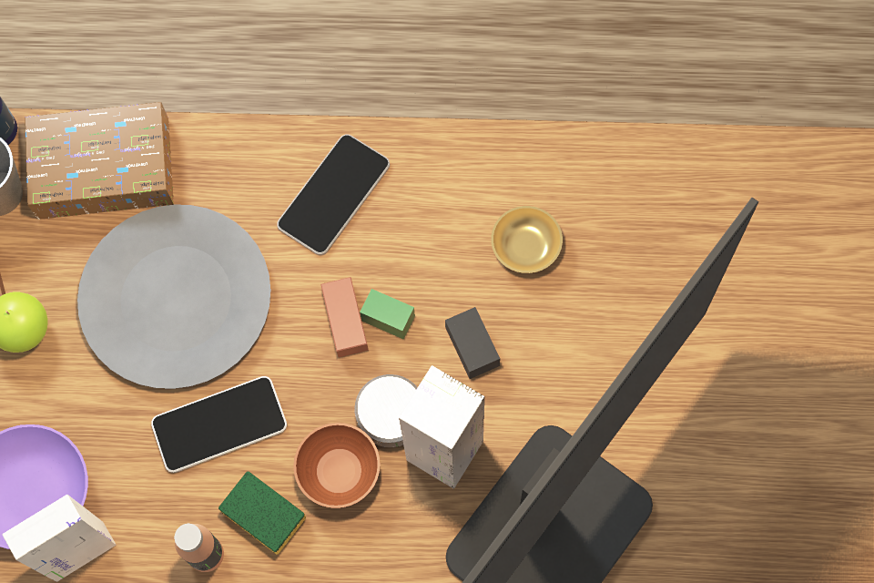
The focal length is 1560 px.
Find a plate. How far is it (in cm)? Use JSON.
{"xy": [174, 296], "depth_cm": 196.8}
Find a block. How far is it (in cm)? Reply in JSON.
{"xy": [344, 317], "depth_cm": 192.8}
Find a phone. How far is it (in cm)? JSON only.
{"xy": [218, 424], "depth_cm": 191.1}
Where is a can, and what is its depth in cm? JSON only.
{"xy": [383, 408], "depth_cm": 188.6}
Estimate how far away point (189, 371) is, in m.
1.928
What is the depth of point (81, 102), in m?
2.980
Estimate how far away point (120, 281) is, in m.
1.974
